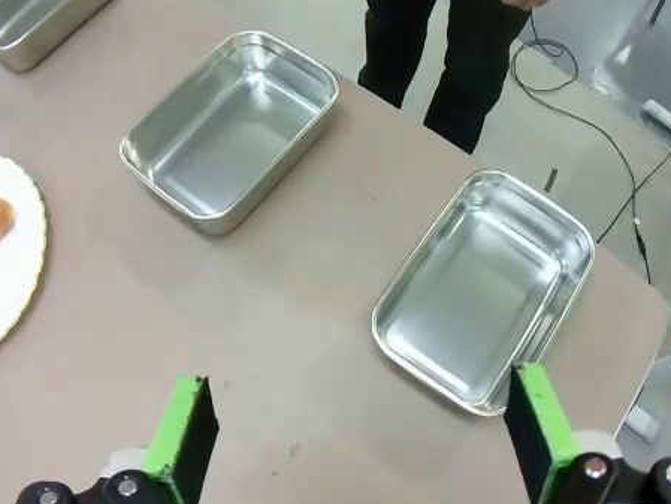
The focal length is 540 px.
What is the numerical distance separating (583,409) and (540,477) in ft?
1.191

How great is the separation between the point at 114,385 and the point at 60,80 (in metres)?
0.347

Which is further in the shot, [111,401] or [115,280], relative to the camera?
[115,280]

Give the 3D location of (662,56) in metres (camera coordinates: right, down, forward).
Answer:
(1.271, -0.748, 1.723)

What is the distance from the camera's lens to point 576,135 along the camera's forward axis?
156.8 cm

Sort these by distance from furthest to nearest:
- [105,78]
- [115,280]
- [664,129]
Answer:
[664,129]
[105,78]
[115,280]

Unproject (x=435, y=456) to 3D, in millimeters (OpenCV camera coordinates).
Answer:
(80, 163, 405)

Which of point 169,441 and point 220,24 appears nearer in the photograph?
point 169,441

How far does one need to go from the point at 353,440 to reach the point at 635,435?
118.8cm

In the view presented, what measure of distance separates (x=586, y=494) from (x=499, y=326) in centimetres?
37.0

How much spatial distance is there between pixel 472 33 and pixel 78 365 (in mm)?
885

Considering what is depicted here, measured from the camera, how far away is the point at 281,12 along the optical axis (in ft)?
5.759

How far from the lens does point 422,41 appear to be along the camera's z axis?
4.042ft

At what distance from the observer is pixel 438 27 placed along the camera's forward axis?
1.754 meters

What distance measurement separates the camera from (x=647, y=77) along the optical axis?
167.8 cm

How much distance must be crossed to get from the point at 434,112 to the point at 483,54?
29.4cm

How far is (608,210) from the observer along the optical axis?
147.9 cm

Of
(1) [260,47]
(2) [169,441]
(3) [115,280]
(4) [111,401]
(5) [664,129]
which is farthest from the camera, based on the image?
(5) [664,129]

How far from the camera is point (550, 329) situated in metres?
0.398

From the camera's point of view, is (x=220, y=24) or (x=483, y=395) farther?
(x=220, y=24)

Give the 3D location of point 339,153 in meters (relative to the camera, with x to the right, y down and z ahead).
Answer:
(0.004, -0.092, 0.501)

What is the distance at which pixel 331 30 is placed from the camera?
172.4cm

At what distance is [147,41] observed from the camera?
54.9 centimetres
